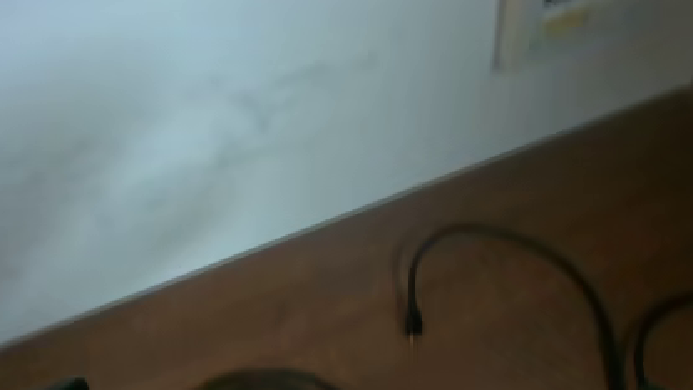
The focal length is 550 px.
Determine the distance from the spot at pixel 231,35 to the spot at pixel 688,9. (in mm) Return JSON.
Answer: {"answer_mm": 385}
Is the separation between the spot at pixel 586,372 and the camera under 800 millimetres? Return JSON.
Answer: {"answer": true}
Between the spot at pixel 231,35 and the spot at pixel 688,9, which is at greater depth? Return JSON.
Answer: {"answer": "spot at pixel 688,9"}
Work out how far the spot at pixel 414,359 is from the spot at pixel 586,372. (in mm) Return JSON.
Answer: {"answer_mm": 138}
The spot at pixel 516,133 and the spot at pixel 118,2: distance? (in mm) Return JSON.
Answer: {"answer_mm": 367}
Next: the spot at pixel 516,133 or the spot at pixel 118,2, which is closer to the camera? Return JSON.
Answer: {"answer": "spot at pixel 118,2"}
